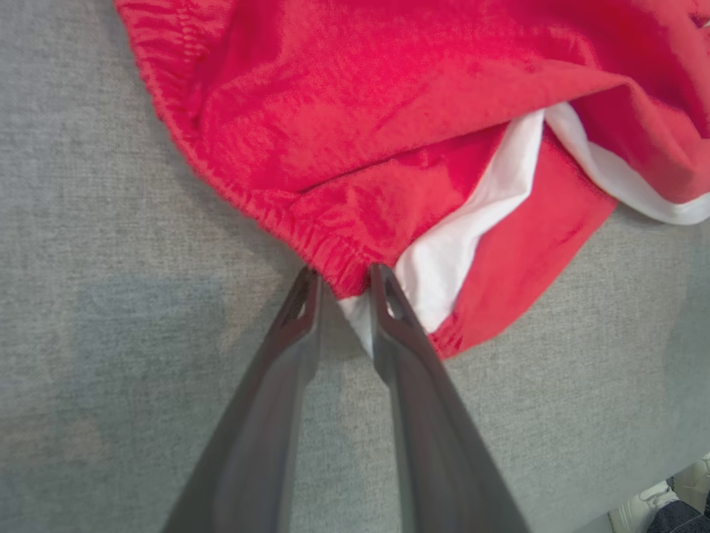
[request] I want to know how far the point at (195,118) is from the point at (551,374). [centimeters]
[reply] 17.6
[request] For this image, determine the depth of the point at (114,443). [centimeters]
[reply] 9.9
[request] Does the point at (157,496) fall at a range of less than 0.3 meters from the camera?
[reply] Yep.
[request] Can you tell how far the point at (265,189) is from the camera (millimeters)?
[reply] 111
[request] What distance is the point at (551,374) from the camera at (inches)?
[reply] 6.6
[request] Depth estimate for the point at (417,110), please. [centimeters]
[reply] 11.8
